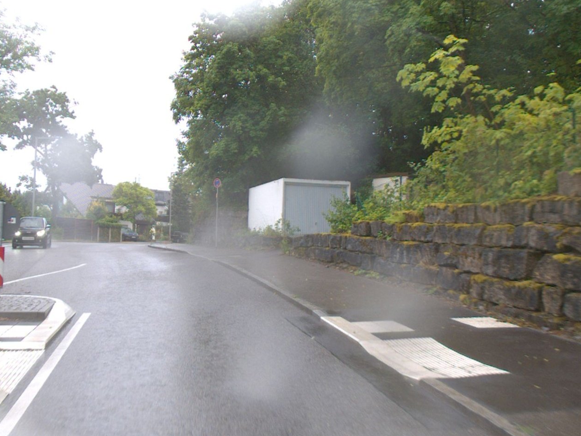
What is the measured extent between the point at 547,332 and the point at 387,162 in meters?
31.4

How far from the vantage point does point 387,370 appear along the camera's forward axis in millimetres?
7127

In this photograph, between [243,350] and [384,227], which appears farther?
[384,227]

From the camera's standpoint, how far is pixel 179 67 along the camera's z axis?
1599 inches

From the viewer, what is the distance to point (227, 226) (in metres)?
36.7

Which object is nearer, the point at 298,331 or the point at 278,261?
the point at 298,331

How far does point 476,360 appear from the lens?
24.4ft

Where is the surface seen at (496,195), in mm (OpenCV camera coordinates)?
(3120, -323, 11567)

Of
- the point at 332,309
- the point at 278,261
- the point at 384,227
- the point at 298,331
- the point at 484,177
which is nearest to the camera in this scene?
the point at 298,331

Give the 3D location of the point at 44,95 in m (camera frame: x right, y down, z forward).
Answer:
(-21.43, -10.14, 63.94)

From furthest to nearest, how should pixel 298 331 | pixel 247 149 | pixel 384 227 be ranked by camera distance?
pixel 247 149 > pixel 384 227 > pixel 298 331

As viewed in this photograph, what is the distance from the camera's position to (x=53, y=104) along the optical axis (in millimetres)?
64841

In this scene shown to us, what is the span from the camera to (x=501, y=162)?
13845 millimetres

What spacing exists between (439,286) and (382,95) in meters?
25.7

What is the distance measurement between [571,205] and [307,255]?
39.6 ft

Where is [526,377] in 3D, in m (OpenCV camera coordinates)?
(2.01, 1.30, 6.53)

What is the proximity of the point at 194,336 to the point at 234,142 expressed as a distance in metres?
27.0

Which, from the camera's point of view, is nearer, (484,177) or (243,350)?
(243,350)

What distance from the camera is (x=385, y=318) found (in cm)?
1003

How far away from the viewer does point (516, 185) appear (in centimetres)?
1179

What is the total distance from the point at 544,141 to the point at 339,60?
12.5 meters

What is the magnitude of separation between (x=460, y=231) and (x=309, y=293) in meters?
2.85

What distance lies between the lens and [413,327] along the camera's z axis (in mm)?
9272
